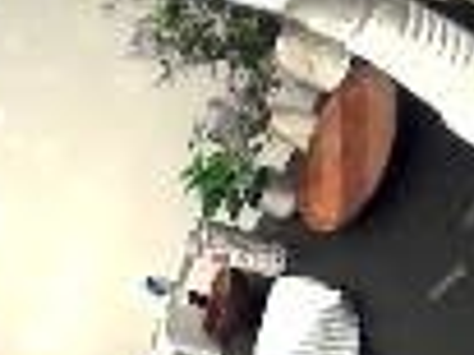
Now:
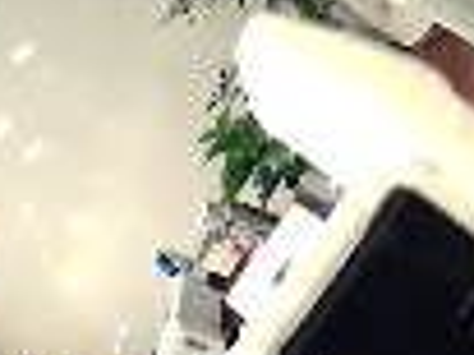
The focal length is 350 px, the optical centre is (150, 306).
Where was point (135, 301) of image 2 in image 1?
[115, 346]
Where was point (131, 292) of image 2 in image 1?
[110, 337]
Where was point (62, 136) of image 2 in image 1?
[51, 185]
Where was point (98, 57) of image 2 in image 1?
[86, 117]
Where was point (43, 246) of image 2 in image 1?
[29, 292]
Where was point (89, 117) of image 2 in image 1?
[77, 168]
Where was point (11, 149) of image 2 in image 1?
[4, 199]
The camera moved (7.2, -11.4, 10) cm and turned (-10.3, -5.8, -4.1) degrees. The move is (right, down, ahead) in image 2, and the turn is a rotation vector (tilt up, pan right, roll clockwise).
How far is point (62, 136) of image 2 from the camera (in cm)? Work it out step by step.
Match in image 1: (51, 185)
Lens distortion: too large to triangulate
Depth by eye ~ 91.7 cm
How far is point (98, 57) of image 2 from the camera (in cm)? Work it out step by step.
Match in image 1: (86, 117)
Lens distortion: too large to triangulate
Depth by eye ~ 70.7 cm
